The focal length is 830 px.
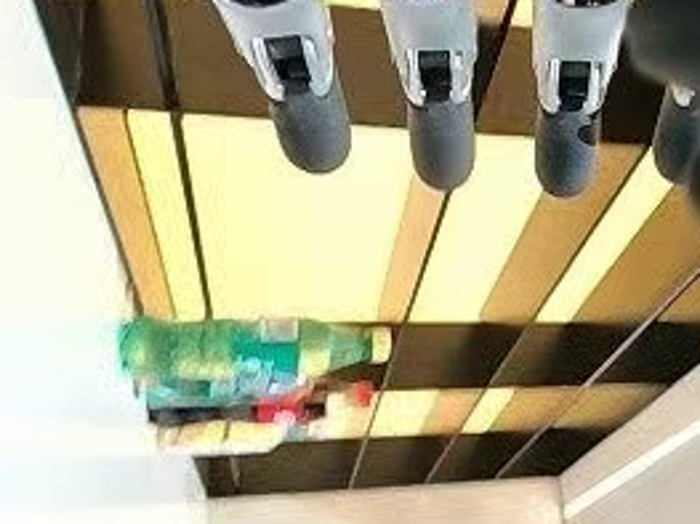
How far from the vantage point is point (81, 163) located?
2.273 ft

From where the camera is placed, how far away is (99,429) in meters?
0.691

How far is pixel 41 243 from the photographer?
1.850ft

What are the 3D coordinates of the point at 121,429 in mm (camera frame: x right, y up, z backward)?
(-194, -148, -759)

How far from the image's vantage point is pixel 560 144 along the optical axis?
0.624 feet

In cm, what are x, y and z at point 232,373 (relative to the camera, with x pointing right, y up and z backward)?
(-10.4, -10.3, -78.2)

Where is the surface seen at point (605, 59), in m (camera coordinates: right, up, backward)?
(0.051, 0.040, -0.164)

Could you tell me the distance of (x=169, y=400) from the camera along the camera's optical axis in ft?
2.675

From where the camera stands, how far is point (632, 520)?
4.062ft

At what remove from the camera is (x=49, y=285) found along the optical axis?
580 mm

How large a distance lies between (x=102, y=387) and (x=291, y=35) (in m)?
0.597

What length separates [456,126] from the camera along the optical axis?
7.50 inches

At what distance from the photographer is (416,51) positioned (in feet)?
0.551
